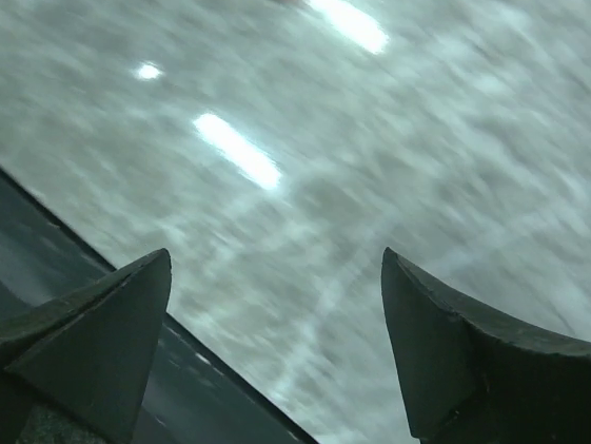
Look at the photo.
How far is the spot at pixel (225, 56) from me, looking through this camera? Round it.
9 inches
From the camera, how far is the spot at pixel (548, 291)? Round it.
9 inches
The spot at pixel (503, 407) and the spot at pixel (289, 286): which of them is farther from the lens?
The spot at pixel (289, 286)
